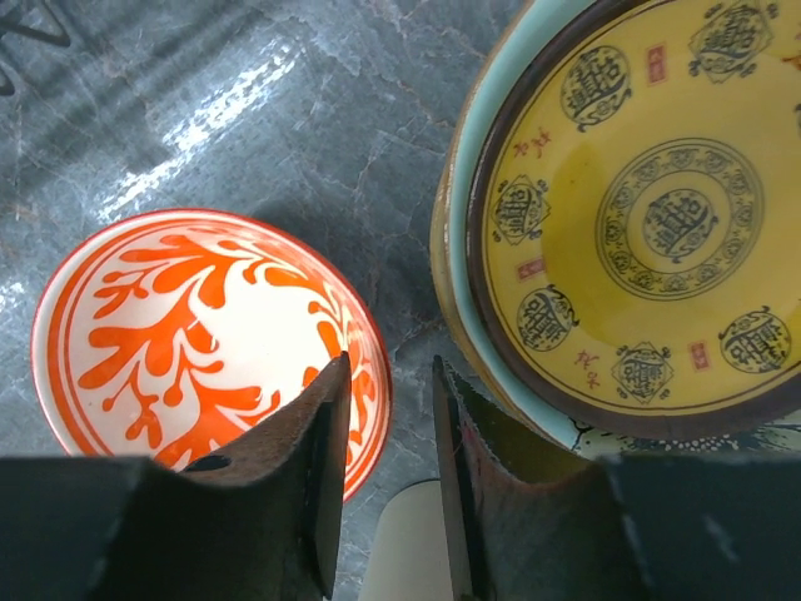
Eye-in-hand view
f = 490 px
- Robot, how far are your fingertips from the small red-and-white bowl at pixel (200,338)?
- About 9.0 centimeters straight-line.
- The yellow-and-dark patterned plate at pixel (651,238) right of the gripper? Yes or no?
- yes
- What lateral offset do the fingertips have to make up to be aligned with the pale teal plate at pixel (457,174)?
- Roughly 2.0 centimeters right.
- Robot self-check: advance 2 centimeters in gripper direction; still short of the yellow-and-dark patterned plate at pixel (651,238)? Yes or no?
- yes
